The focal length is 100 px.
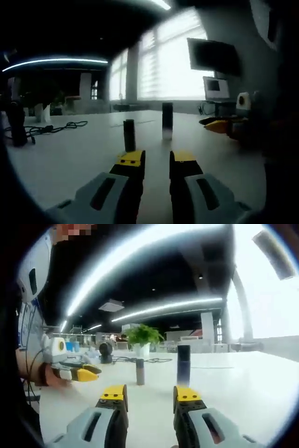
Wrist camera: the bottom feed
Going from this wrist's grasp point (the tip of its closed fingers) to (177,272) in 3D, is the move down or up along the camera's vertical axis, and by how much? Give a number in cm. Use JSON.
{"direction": "up", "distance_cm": 184.2}

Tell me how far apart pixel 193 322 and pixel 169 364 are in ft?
15.817

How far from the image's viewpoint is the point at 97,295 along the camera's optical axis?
9.417 ft

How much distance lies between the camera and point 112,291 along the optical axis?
2.864 m

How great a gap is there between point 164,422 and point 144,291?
3483mm

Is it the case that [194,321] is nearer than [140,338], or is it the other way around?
[140,338]

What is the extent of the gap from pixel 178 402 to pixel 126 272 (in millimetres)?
2830

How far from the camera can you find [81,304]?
10.314ft

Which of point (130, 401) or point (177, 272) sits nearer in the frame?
point (130, 401)

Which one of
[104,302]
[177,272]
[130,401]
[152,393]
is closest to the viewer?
[130,401]

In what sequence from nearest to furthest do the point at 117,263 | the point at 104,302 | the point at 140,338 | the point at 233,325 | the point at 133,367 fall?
the point at 133,367
the point at 140,338
the point at 117,263
the point at 233,325
the point at 104,302

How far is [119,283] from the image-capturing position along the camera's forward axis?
2.509 metres

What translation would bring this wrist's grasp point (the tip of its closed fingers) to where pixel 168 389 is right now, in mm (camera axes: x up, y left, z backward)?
(-81, -26, -113)

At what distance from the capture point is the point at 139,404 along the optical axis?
0.171 m

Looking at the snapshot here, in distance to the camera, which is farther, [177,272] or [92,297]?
[92,297]

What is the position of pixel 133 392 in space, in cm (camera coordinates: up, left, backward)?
(-14.0, 5.6, -23.1)

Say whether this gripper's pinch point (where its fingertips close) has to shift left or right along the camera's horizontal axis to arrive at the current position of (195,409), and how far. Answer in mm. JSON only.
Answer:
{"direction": "right", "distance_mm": 19}

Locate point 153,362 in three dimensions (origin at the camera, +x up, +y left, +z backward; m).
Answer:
(-0.154, 0.004, -0.662)

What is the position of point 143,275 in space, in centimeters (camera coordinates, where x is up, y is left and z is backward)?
(174.7, 28.7, -230.3)

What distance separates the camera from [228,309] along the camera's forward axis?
291.4cm

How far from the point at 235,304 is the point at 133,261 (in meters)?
3.093

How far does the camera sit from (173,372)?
402mm

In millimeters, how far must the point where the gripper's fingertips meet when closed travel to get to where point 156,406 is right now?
88

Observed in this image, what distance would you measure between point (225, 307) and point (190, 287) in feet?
6.704

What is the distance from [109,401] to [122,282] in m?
3.129

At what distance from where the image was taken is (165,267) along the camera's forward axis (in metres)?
2.010

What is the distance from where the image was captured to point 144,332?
0.916 m
